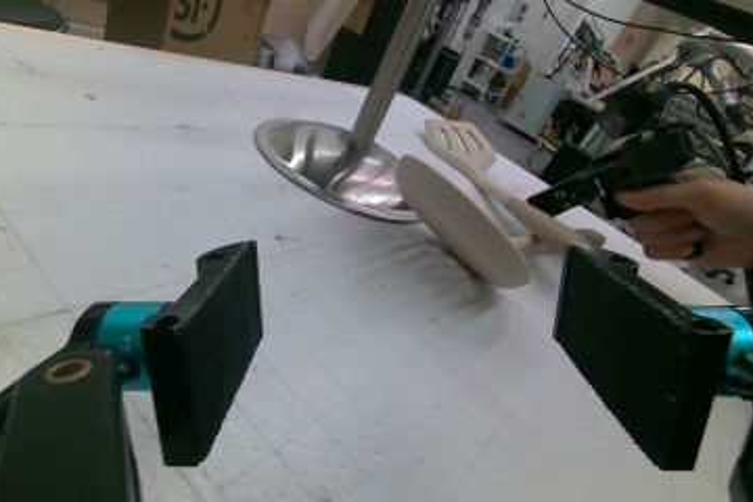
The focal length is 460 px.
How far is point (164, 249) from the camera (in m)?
0.19
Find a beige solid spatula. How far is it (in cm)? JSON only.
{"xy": [465, 229], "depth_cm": 23.1}
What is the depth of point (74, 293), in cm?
15.6
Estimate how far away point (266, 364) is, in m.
0.17
